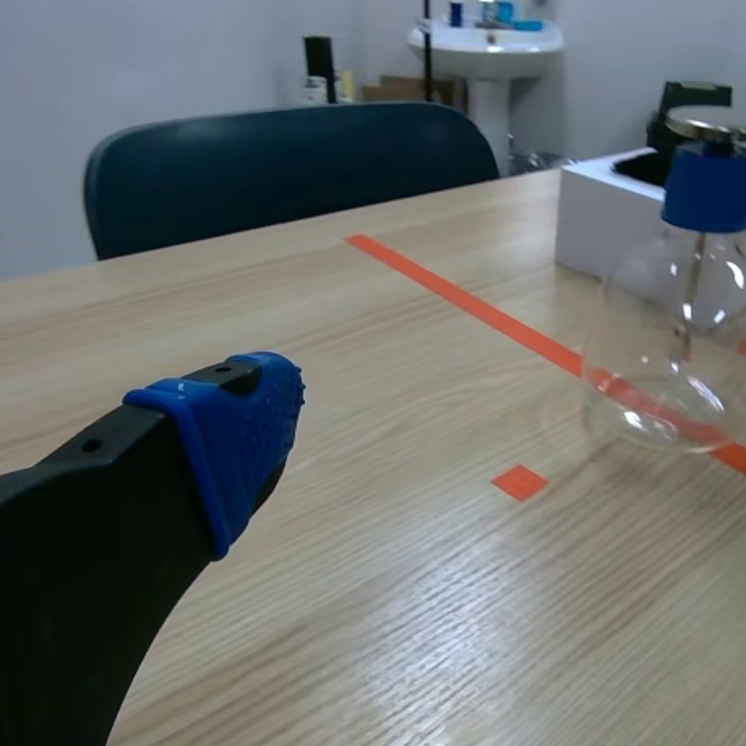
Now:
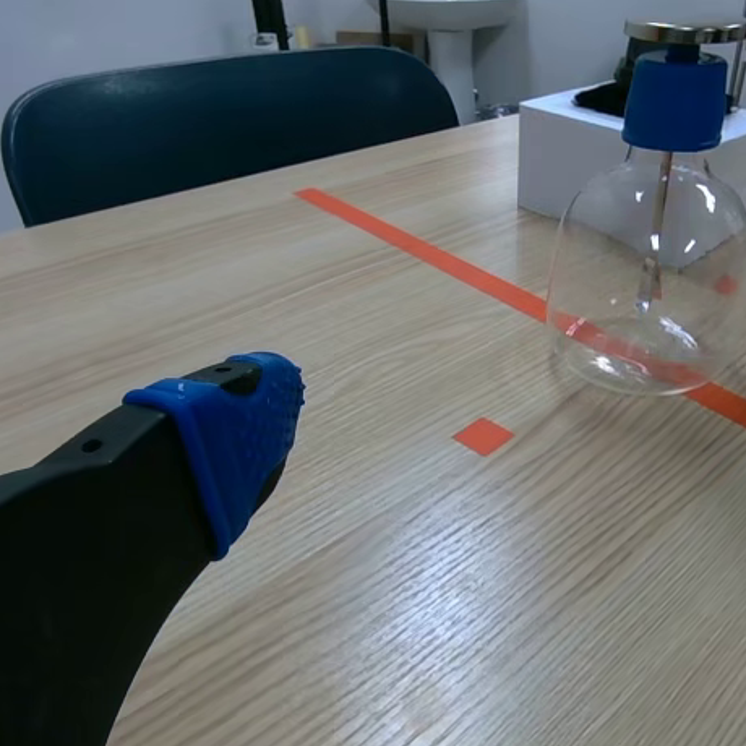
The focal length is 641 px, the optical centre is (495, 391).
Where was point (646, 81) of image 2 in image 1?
[685, 171]
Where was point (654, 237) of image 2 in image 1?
[686, 307]
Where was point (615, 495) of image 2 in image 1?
[641, 545]
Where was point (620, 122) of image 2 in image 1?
[657, 192]
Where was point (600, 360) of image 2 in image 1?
[630, 416]
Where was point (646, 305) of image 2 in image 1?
[675, 366]
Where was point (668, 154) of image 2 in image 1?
[702, 234]
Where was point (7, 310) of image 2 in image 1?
[84, 339]
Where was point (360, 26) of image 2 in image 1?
[404, 72]
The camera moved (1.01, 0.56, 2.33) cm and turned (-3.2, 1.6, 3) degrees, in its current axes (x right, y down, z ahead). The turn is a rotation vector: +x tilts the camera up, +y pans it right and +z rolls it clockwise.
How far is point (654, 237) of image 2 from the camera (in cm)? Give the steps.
In image 1: (686, 307)
Lens distortion: small
Corrected for the turn = (686, 307) rotated by (3.2, -1.6, -3) degrees = (663, 262)
Shift in y = 262 - 237 = 25 px
Pixels from centre = 262 - 391 = -129 px
Depth = (focal length · move down - pixels from centre · move ahead) / shift = (641 · 0.56 - (-129) · 2.33) / 25 = (358.96 - (-300.57)) / 25 = 659.53 / 25 = 26.4 cm
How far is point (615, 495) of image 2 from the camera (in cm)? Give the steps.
In image 1: (641, 545)
Lens distortion: small
Corrected for the turn = (641, 545) rotated by (3.2, -1.6, -3) degrees = (628, 500)
Shift in x = 628 - 615 = 13 px
Pixels from centre = 628 - 495 = 133 px
Depth = (focal length · move right - pixels from centre · move ahead) / shift = (641 · 1.01 - 133 · 2.33) / 13 = (647.41 - 309.89) / 13 = 337.52 / 13 = 26.0 cm
